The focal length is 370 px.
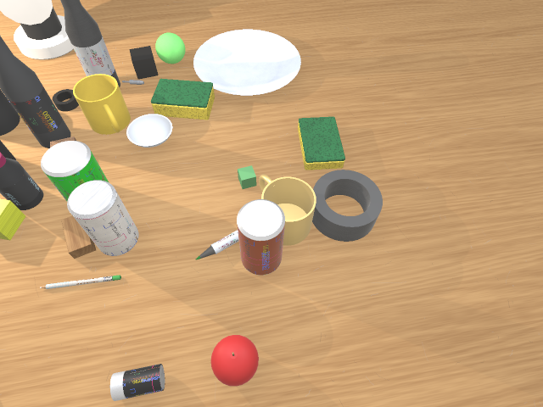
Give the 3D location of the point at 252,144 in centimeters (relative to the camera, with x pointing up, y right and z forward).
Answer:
(11.8, -3.8, 74.2)

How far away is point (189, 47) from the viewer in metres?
0.919

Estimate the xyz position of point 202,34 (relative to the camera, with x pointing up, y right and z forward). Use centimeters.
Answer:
(43.3, -17.7, 95.2)

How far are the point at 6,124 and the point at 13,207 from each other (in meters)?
0.231

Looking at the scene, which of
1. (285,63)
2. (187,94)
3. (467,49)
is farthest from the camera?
(467,49)

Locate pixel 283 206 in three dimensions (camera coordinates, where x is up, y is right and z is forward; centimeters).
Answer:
(-0.5, 2.2, 65.6)

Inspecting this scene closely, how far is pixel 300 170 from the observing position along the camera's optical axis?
2.323 ft

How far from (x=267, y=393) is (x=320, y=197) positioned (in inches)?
11.79

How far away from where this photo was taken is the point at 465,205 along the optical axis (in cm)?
66.8

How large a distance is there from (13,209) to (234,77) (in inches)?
20.14

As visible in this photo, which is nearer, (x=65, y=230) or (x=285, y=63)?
(x=65, y=230)

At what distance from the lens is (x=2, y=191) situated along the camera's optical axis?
600mm

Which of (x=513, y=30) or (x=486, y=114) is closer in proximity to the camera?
(x=486, y=114)

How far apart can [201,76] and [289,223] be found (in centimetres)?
44.6

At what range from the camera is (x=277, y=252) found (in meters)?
0.540

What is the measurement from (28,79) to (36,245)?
27.6 centimetres

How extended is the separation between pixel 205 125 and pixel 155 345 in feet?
1.432

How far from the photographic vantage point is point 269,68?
2.863 feet

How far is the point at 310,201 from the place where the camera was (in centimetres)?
60.5

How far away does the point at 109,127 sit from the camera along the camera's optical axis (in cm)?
73.7

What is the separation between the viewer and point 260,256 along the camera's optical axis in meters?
0.527

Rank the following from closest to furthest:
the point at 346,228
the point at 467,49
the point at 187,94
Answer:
1. the point at 346,228
2. the point at 187,94
3. the point at 467,49

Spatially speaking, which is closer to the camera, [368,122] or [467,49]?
[368,122]
